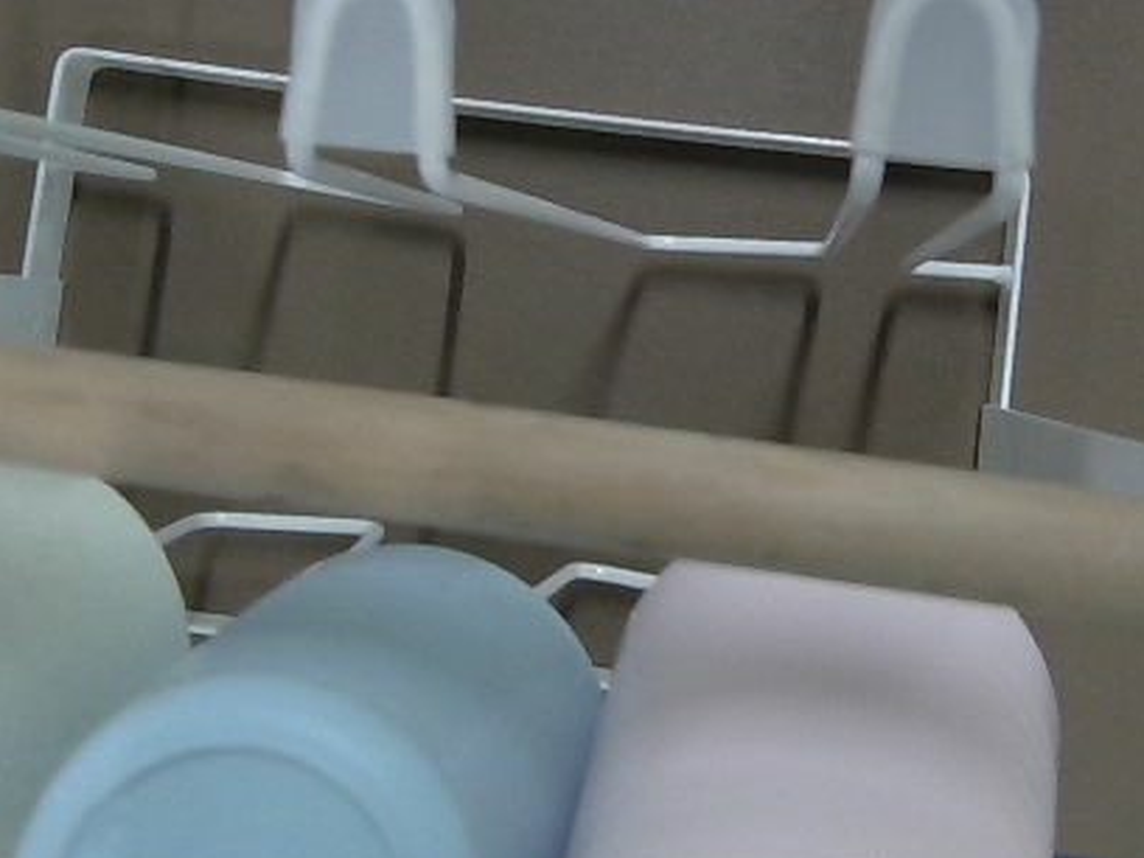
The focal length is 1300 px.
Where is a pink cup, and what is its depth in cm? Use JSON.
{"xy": [806, 789], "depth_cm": 15.8}
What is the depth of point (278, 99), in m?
0.313
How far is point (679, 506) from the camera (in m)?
0.133
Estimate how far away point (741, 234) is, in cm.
30.8
